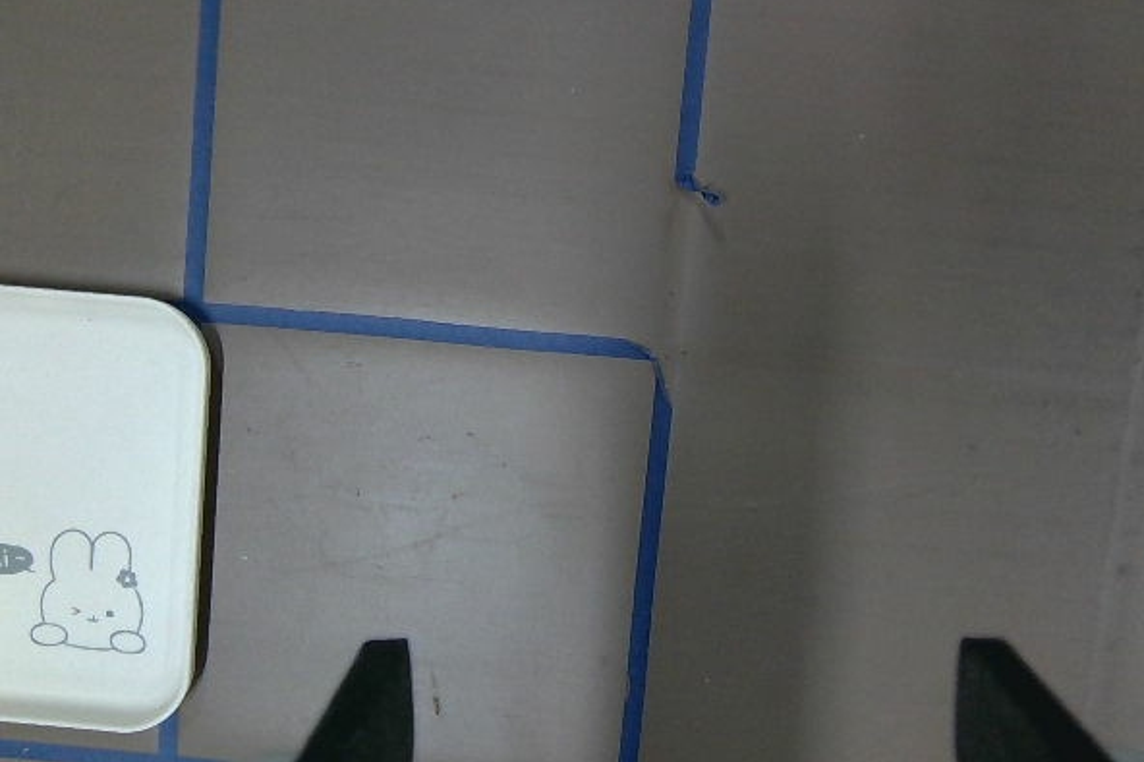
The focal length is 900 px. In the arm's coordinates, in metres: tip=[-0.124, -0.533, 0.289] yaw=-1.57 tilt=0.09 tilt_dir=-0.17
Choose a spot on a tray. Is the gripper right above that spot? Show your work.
Tray: at (97, 445)
Spot straight below the gripper: (644, 432)
Offset right in the picture ≈ -0.279 m
Offset up in the picture ≈ 0.000 m
Picture right, in the arm's axes = (cos(yaw), sin(yaw)) = (cos(-1.57), sin(-1.57)) = (0.001, -1.000)
Picture up, in the arm's axes = (-sin(yaw), cos(yaw)) = (1.000, 0.001)
Move = offset right × picture right + offset up × picture up = -0.279 × (0.001, -1.000) + 0.000 × (1.000, 0.001) = (0.000, 0.279) m
Target = tip + move = (-0.124, -0.533) + (0.000, 0.279) = (-0.124, -0.254) m
Length of the move = √(0.000² + 0.279²) = 0.279 m
Lined up (within 0.02 m)? 0.279 ≥ 0.02, so no
